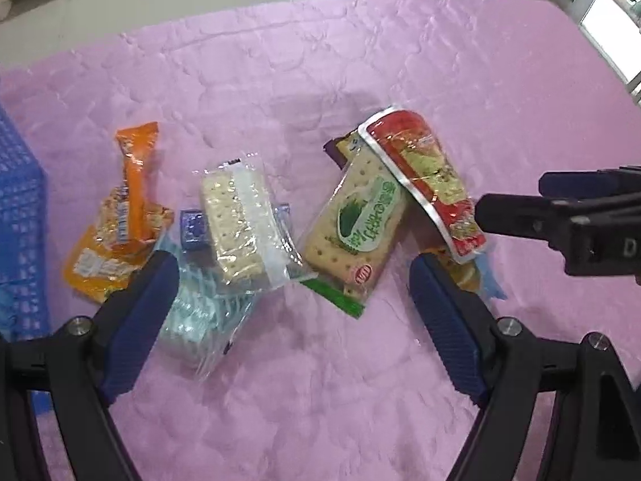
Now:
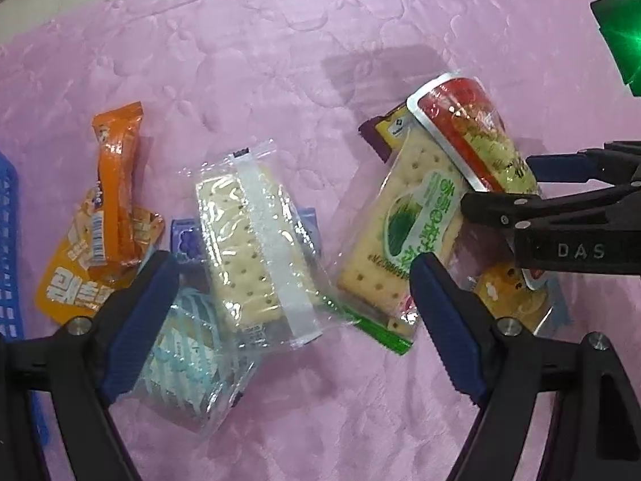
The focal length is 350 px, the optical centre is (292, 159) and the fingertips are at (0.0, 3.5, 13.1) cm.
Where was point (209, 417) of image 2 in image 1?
[203, 363]
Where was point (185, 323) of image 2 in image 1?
[192, 282]
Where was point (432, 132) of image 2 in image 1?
[376, 149]
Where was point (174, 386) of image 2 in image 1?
[181, 329]
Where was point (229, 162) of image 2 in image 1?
[224, 168]
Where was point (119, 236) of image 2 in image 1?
[140, 221]
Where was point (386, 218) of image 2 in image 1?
[338, 209]
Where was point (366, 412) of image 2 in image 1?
[331, 364]
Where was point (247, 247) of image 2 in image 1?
[239, 225]
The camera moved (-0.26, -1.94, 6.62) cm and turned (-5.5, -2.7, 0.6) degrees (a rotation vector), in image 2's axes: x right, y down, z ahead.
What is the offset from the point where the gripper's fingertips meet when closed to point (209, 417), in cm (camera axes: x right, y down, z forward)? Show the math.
Match in image 1: (203, 363)
Lens distortion: too large to triangulate
Depth by eye ≈ 12.4 cm
Right of the camera ≈ -3.8 cm
Down from the camera ≈ 11.7 cm
Offset = (right, down, depth) - fingertips = (-3.8, 11.7, 12.4) - (0.0, 3.5, 13.1) = (-3.8, 8.2, -0.7) cm
Would closing now pinch that exact spot? no
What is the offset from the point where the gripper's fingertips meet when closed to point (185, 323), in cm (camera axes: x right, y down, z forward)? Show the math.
Match in image 1: (192, 282)
Lens distortion: too large to triangulate
Depth by eye ≈ 13.7 cm
Right of the camera ≈ -4.7 cm
Down from the camera ≈ 7.2 cm
Offset = (right, down, depth) - fingertips = (-4.7, 7.2, 13.7) - (0.0, 3.5, 13.1) = (-4.7, 3.7, 0.6) cm
Would closing now pinch that exact spot? no
